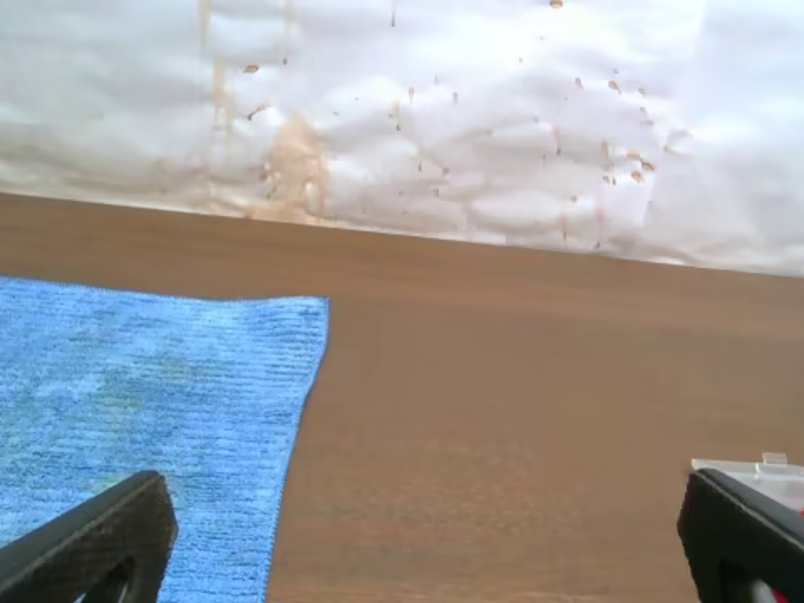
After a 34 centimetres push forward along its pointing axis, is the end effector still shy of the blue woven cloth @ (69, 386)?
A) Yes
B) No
B
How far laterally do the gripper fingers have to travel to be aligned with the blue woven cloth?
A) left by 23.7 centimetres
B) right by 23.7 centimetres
A
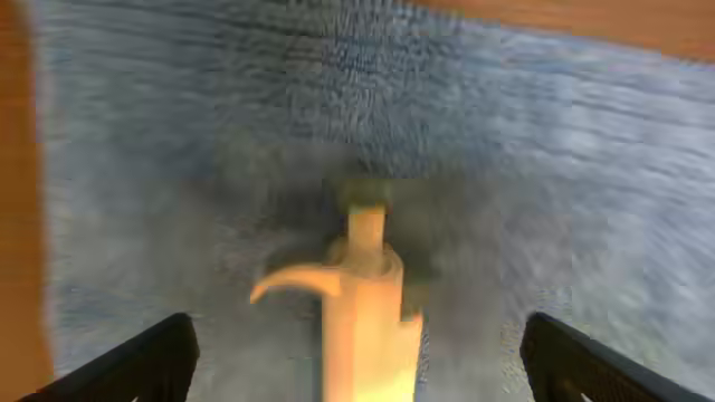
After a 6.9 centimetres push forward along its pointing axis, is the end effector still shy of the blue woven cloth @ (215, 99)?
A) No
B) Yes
A
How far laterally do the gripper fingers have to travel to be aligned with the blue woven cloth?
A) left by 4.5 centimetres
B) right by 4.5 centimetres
A
